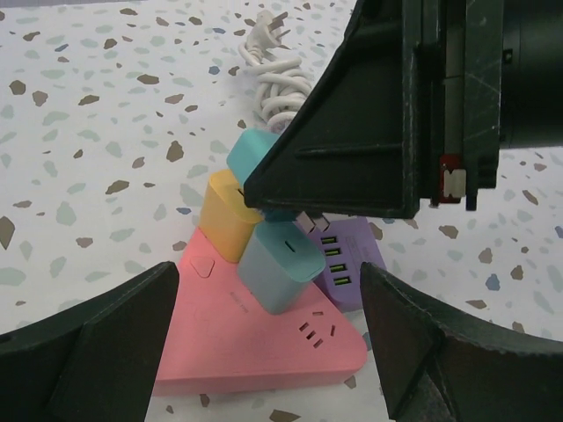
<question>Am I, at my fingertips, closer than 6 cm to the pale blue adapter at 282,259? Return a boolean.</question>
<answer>True</answer>
